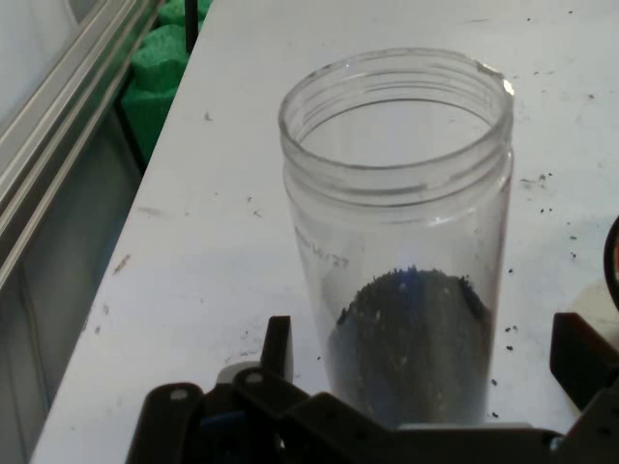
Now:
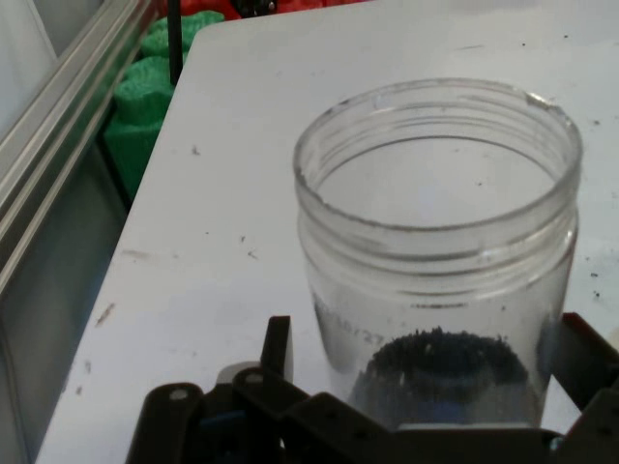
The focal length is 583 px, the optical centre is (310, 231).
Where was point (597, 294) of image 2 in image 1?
[573, 255]
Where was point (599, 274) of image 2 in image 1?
[577, 236]
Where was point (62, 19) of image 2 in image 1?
out of view
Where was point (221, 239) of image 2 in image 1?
[228, 199]
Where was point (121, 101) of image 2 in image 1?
[138, 68]
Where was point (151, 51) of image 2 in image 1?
[168, 20]
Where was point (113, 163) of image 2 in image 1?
[130, 129]
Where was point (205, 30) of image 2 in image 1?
[221, 1]
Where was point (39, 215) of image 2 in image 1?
[60, 175]
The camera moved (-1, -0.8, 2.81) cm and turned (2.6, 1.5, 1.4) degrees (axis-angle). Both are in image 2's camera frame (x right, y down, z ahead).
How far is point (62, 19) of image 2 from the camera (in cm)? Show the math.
Match in image 1: out of view, so can't triangulate
Depth by eye ≈ 79.7 cm
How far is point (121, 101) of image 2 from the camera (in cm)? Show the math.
Match in image 1: (138, 68)
Lens distortion: small
With the camera's turn undone = (138, 68) rotated by (-2.6, -1.5, -1.4) degrees = (120, 99)
Parallax in y = 99 − 101 = -2 px, too small to triangulate
Depth by eye ≈ 73.3 cm
